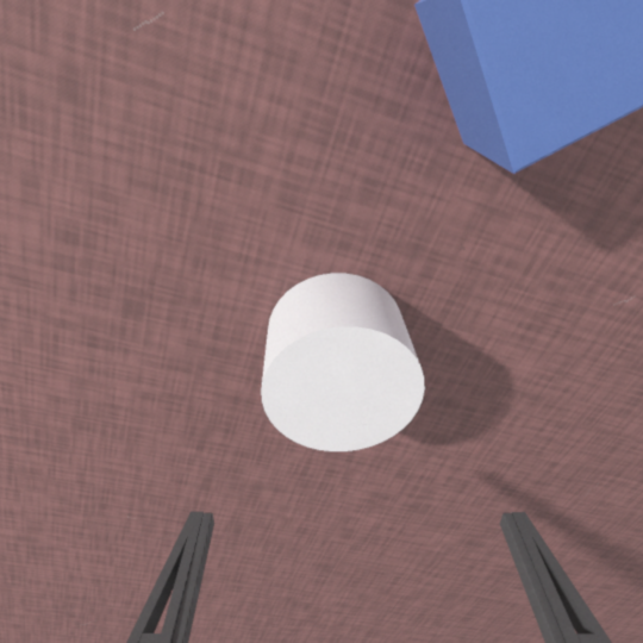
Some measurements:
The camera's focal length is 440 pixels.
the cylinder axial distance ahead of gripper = 4 centimeters.
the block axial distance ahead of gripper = 4 centimeters.
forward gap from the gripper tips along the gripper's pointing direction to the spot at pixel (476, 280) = 8 centimeters.
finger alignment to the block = 4 centimeters right; 10 centimeters up.
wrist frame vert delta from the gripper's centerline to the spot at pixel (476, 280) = 3 centimeters up.
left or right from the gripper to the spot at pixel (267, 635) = Left.
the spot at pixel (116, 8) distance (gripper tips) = 15 centimeters.
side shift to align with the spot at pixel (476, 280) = 5 centimeters right.
